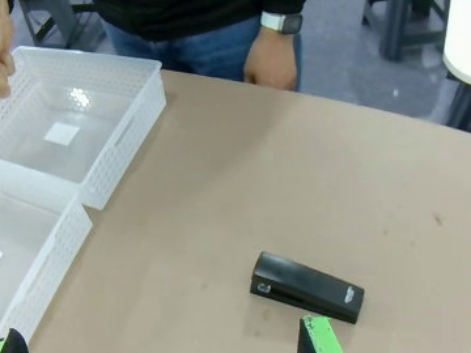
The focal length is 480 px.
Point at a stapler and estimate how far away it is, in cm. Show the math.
Location: (308, 288)
Endpoints: (252, 271), (361, 305)
Size in the image = √((361 - 252)² + (305 - 271)²) = 114 px
Physical size ≈ 11.3 cm
Depth = focal length × physical size / size in the image = 480 × 11.3 / 114 = 47.6 cm
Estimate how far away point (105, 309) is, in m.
0.53
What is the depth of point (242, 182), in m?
0.58
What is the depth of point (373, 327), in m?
0.47
